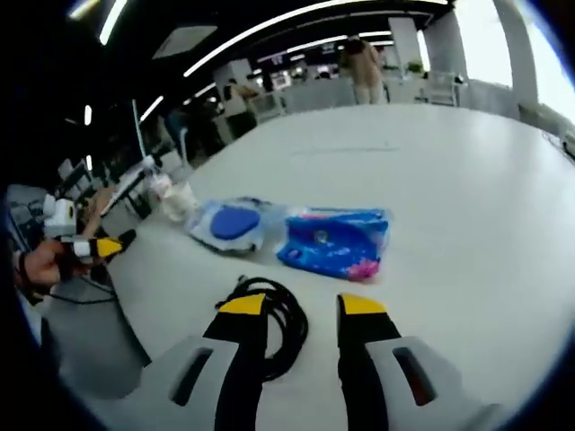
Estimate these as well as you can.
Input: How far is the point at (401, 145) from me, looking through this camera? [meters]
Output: 0.396 meters
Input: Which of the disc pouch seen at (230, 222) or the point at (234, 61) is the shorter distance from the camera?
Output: The disc pouch seen at (230, 222)
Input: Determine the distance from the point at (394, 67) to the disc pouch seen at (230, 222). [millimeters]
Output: 4567 millimeters
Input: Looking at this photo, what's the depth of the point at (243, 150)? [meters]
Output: 0.710 meters
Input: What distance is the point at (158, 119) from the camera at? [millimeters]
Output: 3415 millimeters
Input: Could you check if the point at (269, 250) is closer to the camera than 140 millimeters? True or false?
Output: False
